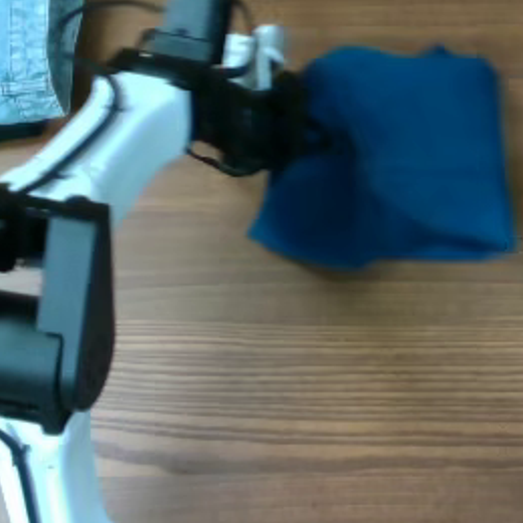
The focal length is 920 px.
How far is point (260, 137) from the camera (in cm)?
82.0
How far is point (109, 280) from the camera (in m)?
0.530
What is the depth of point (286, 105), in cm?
81.8
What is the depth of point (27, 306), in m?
0.525
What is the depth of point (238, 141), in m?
0.810
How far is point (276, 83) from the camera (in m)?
0.830
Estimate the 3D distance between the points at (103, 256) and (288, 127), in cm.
33.4
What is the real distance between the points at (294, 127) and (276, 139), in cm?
2.4
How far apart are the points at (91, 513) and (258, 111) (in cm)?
36.3
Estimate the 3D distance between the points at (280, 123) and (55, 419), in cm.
37.8
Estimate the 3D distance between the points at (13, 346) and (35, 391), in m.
0.028
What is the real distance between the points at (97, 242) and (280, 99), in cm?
36.0
